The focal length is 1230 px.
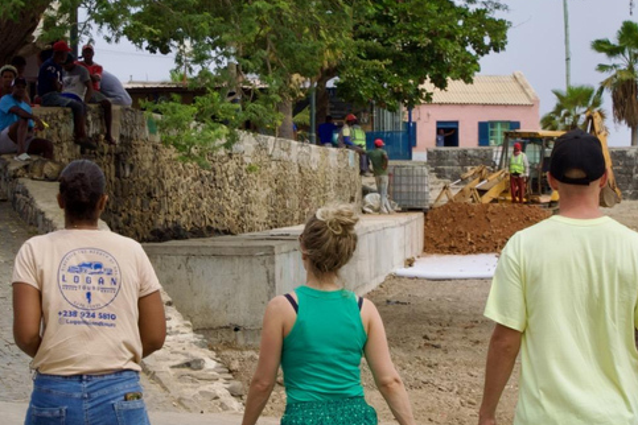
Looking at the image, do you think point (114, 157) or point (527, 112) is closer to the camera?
point (114, 157)

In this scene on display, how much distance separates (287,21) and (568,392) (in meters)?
11.7

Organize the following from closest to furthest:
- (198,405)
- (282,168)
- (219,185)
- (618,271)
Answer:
(618,271) < (198,405) < (219,185) < (282,168)

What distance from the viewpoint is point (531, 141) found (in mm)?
36914

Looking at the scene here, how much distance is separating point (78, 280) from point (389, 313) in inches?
552

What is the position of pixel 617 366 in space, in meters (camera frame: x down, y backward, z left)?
(0.47, -3.78, -0.92)

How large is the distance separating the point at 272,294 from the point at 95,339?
9.71 metres

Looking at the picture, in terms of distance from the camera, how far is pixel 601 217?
12.8 ft

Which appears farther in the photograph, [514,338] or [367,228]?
[367,228]

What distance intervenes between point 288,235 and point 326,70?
827 inches

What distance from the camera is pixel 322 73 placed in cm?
3721

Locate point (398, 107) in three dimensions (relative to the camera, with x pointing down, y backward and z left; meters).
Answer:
(-3.51, -41.04, -2.65)

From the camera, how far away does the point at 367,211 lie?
30064mm

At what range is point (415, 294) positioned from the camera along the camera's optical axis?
20.2 metres

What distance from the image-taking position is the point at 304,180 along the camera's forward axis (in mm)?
25069

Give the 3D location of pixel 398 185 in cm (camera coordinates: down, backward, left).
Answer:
(-73, -3311, -214)

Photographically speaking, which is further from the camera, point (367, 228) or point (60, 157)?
point (367, 228)

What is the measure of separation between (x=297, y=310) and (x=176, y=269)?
980 cm

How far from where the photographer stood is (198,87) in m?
14.1

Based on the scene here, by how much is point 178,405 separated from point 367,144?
36349mm

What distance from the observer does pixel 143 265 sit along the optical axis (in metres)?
4.04

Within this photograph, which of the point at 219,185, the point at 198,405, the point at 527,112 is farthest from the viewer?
the point at 527,112

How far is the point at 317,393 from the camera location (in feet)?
13.2
